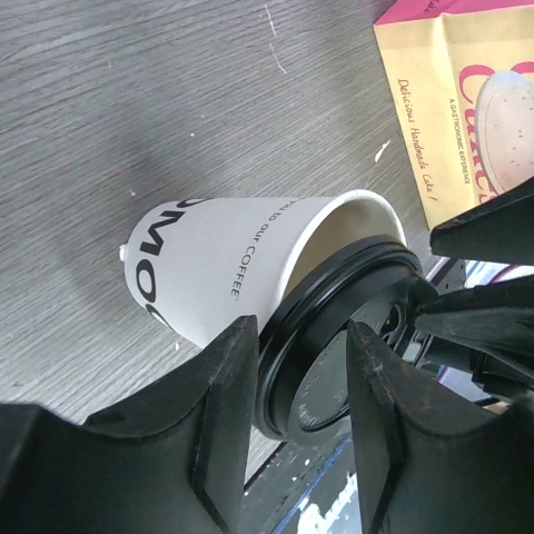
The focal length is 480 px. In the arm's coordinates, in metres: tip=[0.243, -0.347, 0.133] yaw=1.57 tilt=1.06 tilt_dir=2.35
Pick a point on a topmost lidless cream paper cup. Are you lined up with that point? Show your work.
Topmost lidless cream paper cup: at (220, 253)
Where the gripper would land if lowered vertically: (300, 327)
Error right in the image ≈ 0.006 m, ignoring height (the point only appears left of the landing spot because of the viewpoint)
Error up in the image ≈ 0.018 m
Image right, in the arm's axes = (cos(yaw), sin(yaw)) = (cos(1.57), sin(1.57)) = (0.001, 1.000)
Image up, in the arm's axes = (-sin(yaw), cos(yaw)) = (-1.000, 0.001)
Move = error right * image right + error up * image up = 0.006 * (0.001, 1.000) + 0.018 * (-1.000, 0.001) = (-0.018, 0.006) m
Goal = tip + move = (0.243, -0.347) + (-0.018, 0.006) = (0.225, -0.341) m
Length of the move = sqrt((-0.018)^2 + 0.006^2) = 0.019 m
Lined up (within 0.02 m)? 0.019 < 0.02, so yes
